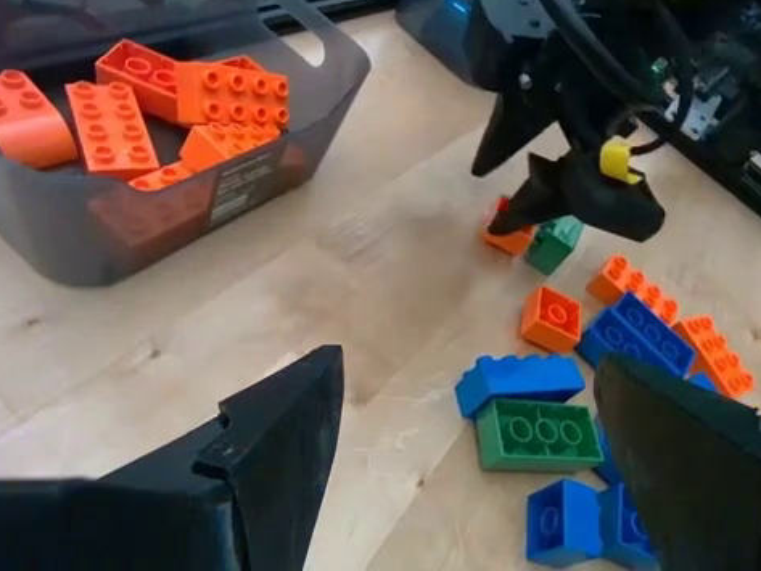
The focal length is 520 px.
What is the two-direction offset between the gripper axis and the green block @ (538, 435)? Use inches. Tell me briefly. Move 2.0in to the right and 4.4in down.
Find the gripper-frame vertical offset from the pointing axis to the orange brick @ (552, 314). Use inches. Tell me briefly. The gripper should go 3.0in down.
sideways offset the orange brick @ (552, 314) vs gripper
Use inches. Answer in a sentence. The left/right gap between the gripper fingers and the orange brick @ (552, 314) measures 2.9in to the right.
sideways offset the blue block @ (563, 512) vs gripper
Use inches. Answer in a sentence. The left/right gap between the gripper fingers and the blue block @ (563, 512) measures 2.2in to the right.
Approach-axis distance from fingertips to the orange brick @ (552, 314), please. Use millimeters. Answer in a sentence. Counting only the direction the gripper points, the orange brick @ (552, 314) is ahead of the jaw tips by 215mm.
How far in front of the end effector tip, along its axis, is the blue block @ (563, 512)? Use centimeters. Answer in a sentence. Along the gripper's pointing direction, the blue block @ (563, 512) lies ahead of the fingertips by 9.6cm.
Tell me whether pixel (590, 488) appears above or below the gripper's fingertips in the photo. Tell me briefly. In the photo, pixel (590, 488) is below the gripper's fingertips.
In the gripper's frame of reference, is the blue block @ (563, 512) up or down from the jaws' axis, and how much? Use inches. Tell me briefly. Move 5.0in down.
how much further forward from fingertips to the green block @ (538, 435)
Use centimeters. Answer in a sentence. Measured along the approach axis, the fingertips are short of the green block @ (538, 435) by 13.3cm.
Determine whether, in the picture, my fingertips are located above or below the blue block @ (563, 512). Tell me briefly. The fingertips appear above the blue block @ (563, 512) in the picture.
